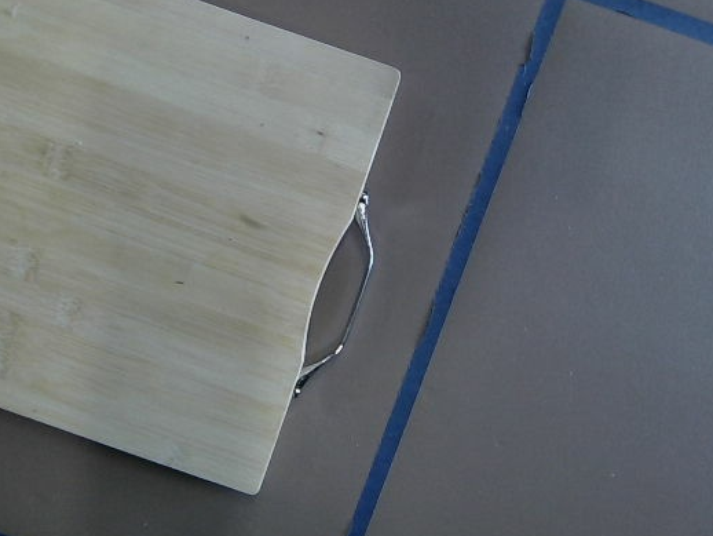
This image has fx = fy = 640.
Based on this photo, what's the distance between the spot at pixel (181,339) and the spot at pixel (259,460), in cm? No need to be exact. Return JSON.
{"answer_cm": 8}
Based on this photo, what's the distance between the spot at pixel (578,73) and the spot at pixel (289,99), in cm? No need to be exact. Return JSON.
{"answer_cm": 15}
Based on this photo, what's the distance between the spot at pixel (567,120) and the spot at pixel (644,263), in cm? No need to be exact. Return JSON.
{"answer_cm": 9}
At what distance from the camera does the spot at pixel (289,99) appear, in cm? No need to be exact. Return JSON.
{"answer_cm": 33}
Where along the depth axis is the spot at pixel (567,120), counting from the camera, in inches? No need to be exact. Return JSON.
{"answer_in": 13}
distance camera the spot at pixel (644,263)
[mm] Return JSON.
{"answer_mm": 351}
